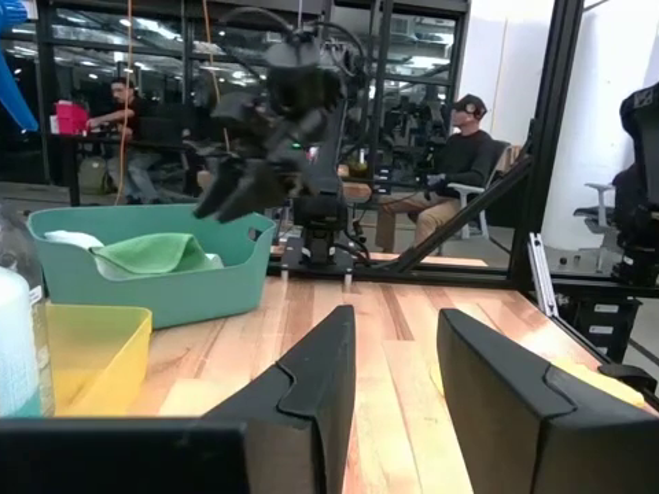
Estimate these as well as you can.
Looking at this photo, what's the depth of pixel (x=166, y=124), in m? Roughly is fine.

Close to 4.28 m.

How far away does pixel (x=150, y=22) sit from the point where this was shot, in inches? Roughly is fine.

Roughly 167 in.

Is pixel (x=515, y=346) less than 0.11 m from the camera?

Yes.

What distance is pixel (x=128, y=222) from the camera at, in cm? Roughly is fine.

I'd say 70 cm.

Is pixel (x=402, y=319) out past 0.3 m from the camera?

Yes.

